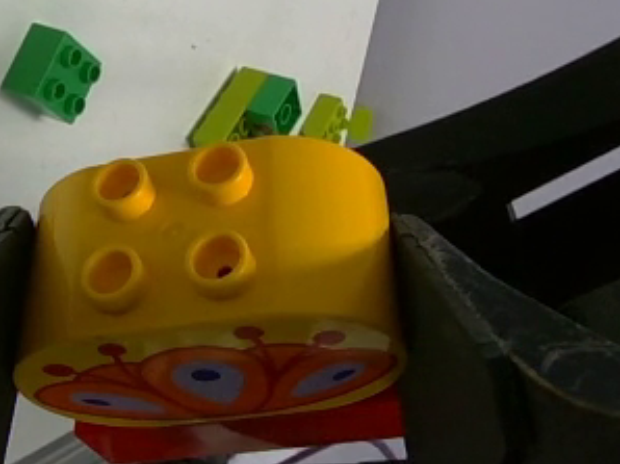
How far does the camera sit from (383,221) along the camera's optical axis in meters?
0.135

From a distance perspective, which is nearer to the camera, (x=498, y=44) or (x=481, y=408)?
(x=481, y=408)

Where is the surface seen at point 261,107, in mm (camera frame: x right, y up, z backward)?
(-30, 76, -489)

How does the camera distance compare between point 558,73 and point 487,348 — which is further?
point 558,73

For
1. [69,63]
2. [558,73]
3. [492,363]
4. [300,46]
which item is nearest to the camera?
[492,363]

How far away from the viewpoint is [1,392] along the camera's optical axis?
0.409 ft

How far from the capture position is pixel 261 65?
0.544m

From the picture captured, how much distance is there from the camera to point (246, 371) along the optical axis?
0.133 metres

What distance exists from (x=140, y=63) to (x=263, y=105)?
9.6cm

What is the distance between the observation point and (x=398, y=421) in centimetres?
15.3

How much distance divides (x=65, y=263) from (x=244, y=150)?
1.28 inches

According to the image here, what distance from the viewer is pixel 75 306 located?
119mm

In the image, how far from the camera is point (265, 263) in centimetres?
11.8

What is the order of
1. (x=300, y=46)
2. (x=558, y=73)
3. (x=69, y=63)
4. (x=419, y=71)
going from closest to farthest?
(x=558, y=73) < (x=69, y=63) < (x=300, y=46) < (x=419, y=71)

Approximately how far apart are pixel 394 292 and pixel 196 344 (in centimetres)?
3.2

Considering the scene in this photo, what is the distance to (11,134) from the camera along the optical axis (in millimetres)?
345

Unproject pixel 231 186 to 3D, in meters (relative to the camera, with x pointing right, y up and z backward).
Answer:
(-0.012, 0.007, -0.121)

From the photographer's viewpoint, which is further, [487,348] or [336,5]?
[336,5]

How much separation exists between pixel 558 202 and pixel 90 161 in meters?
0.260

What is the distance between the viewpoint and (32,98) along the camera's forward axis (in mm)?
329

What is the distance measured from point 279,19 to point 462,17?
0.258 metres

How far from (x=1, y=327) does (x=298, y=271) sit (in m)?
0.046

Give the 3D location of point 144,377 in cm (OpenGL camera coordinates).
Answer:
(-2.7, -2.3, -13.3)
